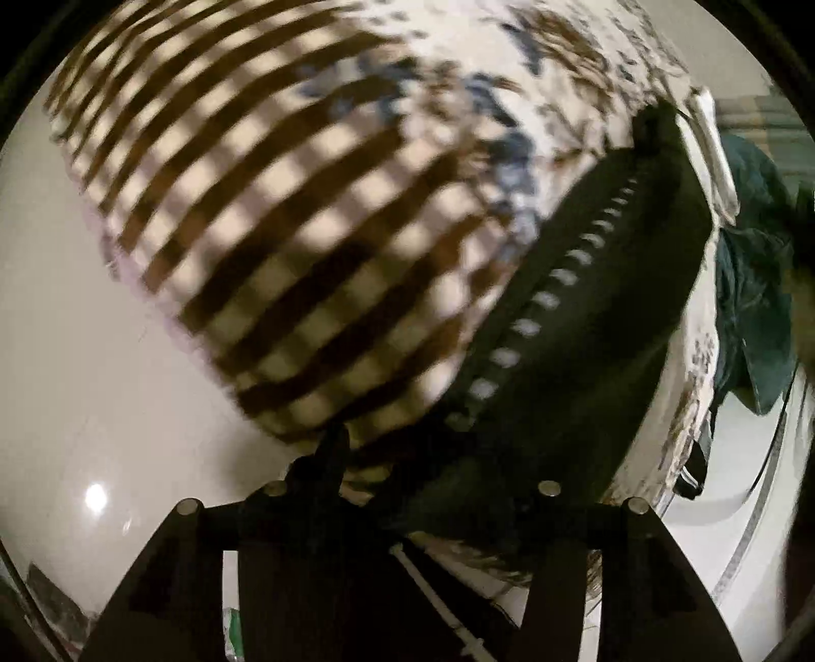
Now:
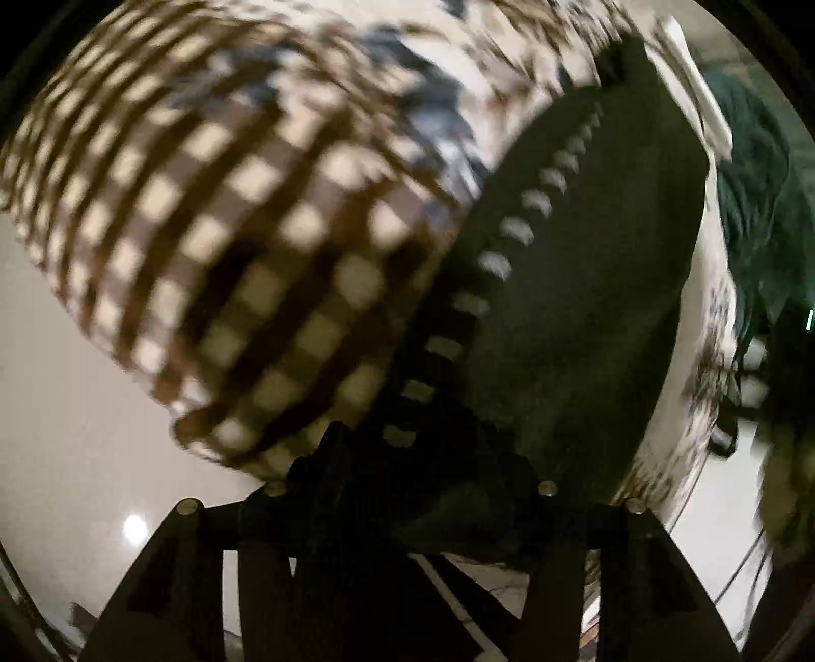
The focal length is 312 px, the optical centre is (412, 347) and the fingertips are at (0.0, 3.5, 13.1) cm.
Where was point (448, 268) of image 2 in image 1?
[508, 296]
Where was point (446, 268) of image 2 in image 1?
[506, 296]
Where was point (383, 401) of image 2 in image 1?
[451, 394]
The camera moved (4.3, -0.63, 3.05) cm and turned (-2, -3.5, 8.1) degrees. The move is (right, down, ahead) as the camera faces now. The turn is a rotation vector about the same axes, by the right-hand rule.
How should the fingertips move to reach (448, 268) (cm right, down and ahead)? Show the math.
Same point in image 1: (508, 296)
Lens distortion: small
Corrected for the turn = (508, 296) rotated by (2, 3.5, -8.1) degrees = (521, 269)
Shift in x = 521 - 448 = 73 px
Pixels from centre = 521 - 412 = 109 px
Depth = (focal length * move right - pixels from centre * move ahead) / shift = (312 * 4.3 - 109 * 3.05) / 73 = (1341.6 - 332.45) / 73 = 1009.15 / 73 = 13.8 cm
Right of the camera ≈ 1.7 cm
Down from the camera ≈ -3.6 cm
From the fingertips = (right, down, depth) - fingertips = (1.7, -3.6, 13.8) - (0.0, 3.5, 13.1) = (1.7, -7.1, 0.7) cm
If I closed now, would that point be between the fingertips? no
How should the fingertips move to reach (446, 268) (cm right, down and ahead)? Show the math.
Same point in image 1: (506, 296)
Lens distortion: small
Corrected for the turn = (506, 296) rotated by (2, 3.5, -8.1) degrees = (519, 269)
Shift in x = 519 - 446 = 73 px
Pixels from centre = 519 - 412 = 107 px
Depth = (focal length * move right - pixels from centre * move ahead) / shift = (312 * 4.3 - 107 * 3.05) / 73 = (1341.6 - 326.35) / 73 = 1015.25 / 73 = 13.9 cm
Right of the camera = (x - centre x) * depth / focal length = (446 - 412) * 13.9 / 312 = 1.5 cm
Down from the camera = (y - centre y) * depth / focal length = (268 - 347) * 13.9 / 312 = -3.5 cm
From the fingertips = (right, down, depth) - fingertips = (1.5, -3.5, 13.9) - (0.0, 3.5, 13.1) = (1.5, -7.0, 0.8) cm
If I closed now, would that point be between the fingertips? no
